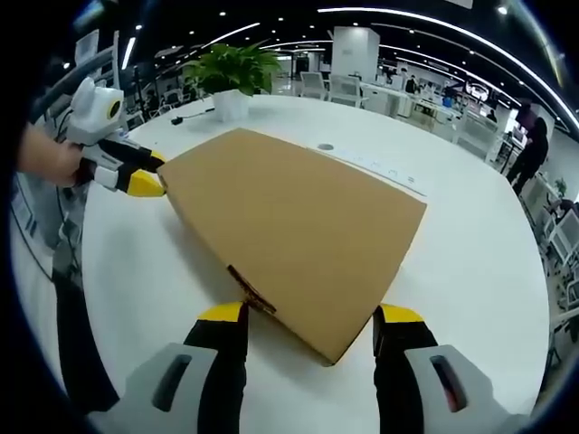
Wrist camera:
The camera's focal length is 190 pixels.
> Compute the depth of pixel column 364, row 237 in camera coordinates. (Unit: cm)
Around 11.9 cm
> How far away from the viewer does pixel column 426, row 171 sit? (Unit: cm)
Around 39.4 cm
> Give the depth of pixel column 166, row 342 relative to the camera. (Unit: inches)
Around 5.2 in
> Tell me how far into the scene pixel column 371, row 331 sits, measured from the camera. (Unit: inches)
Around 6.2 in
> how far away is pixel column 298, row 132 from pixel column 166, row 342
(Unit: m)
Around 0.558 m
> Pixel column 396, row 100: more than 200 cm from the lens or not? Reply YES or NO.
YES
